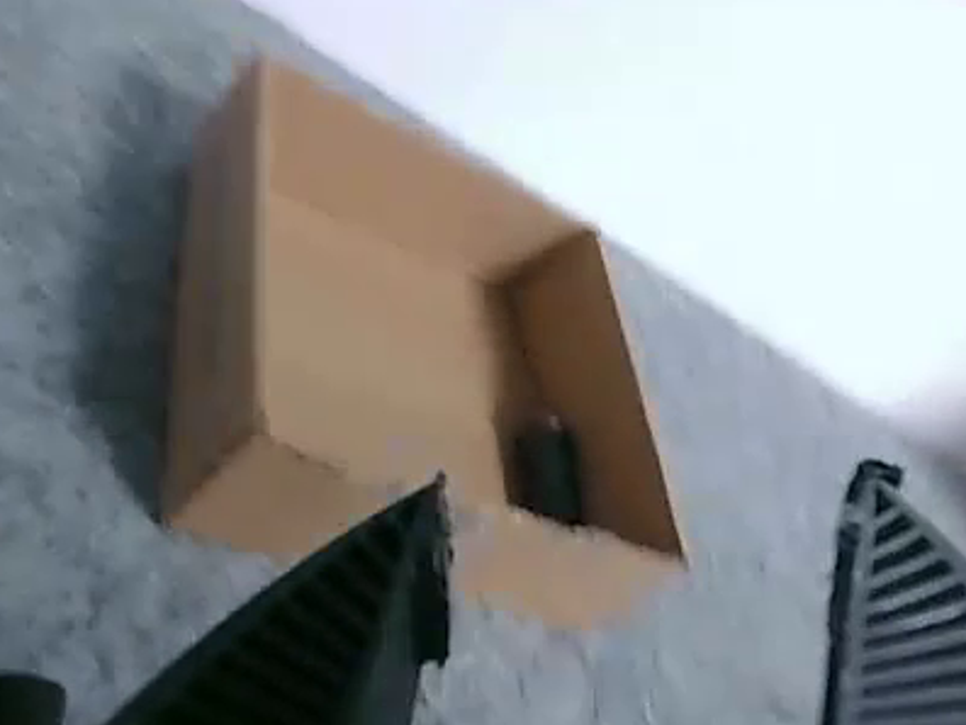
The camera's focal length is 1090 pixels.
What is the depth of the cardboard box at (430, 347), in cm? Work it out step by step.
Actual size ≈ 15.8 cm
Opposite edges: (180, 290), (643, 396)
Size in pixels = √((643 − 180)² + (396 − 290)²) = 475 px
Distance = focal length × actual size / size in pixels = 1090 × 15.8 / 475 = 36.3 cm
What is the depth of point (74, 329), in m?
0.303
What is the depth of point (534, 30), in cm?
47.3
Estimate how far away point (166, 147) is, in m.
0.375
